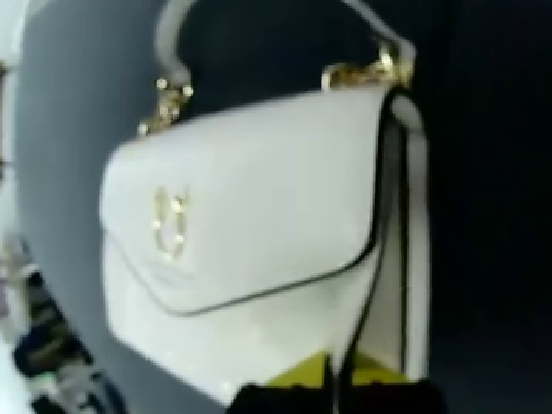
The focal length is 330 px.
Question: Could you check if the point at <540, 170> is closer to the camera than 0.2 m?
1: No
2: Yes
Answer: 2

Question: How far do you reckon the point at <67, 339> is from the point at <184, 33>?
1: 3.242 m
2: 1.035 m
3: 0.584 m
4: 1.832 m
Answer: 1

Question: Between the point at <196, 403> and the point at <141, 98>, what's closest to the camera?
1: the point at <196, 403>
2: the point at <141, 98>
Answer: 2

